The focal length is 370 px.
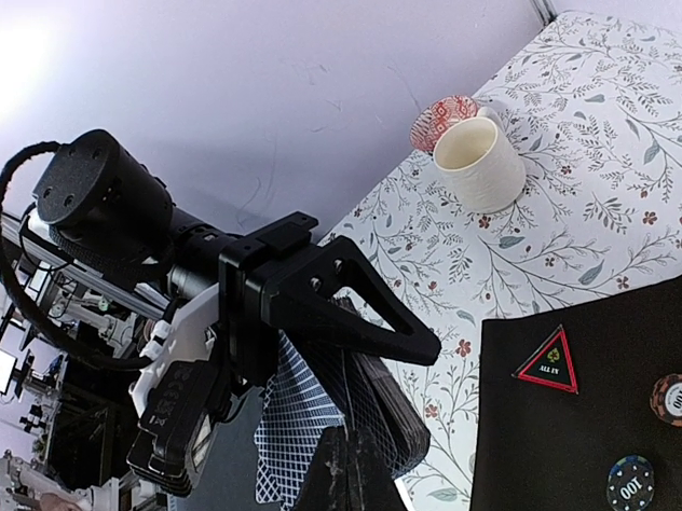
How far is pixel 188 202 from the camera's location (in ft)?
2.082

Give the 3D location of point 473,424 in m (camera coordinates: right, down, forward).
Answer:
(0.132, 0.169, 0.326)

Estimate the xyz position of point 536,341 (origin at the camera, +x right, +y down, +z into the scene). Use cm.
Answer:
(19.2, 8.5, 32.1)

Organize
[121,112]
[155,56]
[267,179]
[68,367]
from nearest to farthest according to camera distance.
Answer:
1. [155,56]
2. [121,112]
3. [267,179]
4. [68,367]

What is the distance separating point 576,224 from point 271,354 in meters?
0.350

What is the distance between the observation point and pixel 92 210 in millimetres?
142

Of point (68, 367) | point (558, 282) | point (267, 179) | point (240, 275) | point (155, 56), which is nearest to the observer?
point (240, 275)

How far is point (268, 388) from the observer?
181 mm

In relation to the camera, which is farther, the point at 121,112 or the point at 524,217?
the point at 121,112

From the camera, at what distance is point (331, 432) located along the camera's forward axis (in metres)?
0.086

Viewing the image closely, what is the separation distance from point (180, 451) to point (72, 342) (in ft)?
0.182

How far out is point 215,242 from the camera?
200 mm

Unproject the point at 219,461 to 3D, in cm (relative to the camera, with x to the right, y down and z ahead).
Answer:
(-21.4, 36.4, 55.5)

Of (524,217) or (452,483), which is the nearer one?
(452,483)

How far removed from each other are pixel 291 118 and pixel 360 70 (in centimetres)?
14.5

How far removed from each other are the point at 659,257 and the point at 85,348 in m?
0.431

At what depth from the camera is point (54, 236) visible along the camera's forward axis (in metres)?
0.144

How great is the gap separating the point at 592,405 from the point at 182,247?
344 millimetres

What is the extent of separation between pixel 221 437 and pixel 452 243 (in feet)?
1.683

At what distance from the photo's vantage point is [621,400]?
236 mm

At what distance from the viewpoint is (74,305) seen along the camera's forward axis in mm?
1069

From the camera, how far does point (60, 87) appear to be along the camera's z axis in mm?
446

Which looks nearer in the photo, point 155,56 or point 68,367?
point 155,56
